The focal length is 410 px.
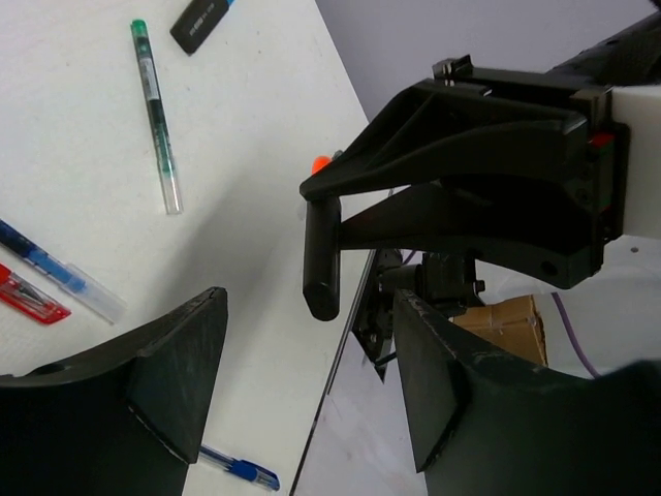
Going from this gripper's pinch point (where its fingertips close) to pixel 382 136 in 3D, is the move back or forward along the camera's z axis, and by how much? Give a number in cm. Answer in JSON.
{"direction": "forward", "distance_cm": 5.6}

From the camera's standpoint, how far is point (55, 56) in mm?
243

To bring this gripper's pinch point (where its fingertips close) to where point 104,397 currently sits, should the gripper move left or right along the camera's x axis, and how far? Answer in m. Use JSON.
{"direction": "left", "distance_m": 0.032}

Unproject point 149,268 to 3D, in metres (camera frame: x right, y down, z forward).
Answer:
(-0.120, 0.011, 0.279)

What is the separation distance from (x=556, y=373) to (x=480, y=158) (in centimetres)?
10.1

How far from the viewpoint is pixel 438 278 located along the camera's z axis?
501 millimetres

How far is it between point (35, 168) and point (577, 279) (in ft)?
0.916

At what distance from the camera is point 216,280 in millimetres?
330

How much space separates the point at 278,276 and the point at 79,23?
250 mm

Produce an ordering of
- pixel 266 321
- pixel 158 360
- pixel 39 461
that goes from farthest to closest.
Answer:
1. pixel 266 321
2. pixel 158 360
3. pixel 39 461

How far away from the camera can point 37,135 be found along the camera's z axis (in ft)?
0.751

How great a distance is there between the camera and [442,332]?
0.324ft

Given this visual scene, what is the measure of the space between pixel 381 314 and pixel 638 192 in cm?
43.8

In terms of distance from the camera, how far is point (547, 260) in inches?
6.50

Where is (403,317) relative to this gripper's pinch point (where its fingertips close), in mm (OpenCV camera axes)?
(30, 4, -24)

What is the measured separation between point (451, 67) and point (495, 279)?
13.15 inches

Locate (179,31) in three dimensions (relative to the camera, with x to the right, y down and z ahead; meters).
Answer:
(-0.115, -0.176, 0.321)

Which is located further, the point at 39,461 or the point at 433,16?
the point at 433,16

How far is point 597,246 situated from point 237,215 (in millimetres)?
276

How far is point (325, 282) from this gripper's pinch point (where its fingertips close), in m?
0.016

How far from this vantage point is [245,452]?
1.089 feet

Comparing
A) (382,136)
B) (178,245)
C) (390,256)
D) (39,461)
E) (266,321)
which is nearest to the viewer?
(39,461)

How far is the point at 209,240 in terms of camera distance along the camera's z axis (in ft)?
1.080

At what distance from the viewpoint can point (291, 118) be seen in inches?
18.14

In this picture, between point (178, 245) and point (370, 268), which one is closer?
point (178, 245)

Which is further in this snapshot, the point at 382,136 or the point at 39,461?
the point at 382,136

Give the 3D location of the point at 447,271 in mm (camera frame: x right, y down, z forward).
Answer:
(153, 24, 496)
